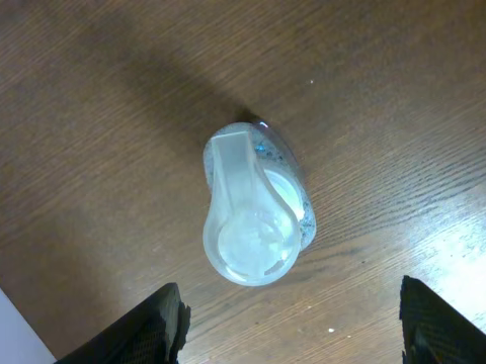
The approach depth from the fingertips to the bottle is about three centimetres.
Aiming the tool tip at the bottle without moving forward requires one centimetre to the left and one centimetre up.
